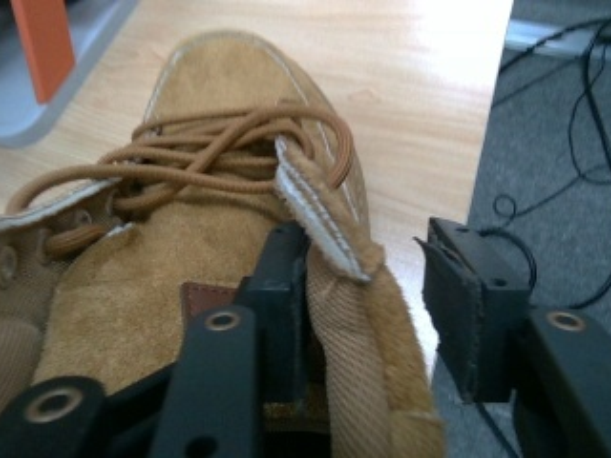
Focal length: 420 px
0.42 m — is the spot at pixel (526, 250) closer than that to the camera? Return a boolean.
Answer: false
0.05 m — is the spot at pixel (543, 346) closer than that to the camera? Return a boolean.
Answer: false
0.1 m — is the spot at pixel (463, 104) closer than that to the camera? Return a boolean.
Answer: false
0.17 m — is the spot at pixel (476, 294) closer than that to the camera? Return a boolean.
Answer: true
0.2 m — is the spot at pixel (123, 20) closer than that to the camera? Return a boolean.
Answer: false
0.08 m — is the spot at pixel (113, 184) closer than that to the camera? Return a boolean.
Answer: false
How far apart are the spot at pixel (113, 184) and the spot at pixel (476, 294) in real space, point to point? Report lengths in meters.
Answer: 0.123 m
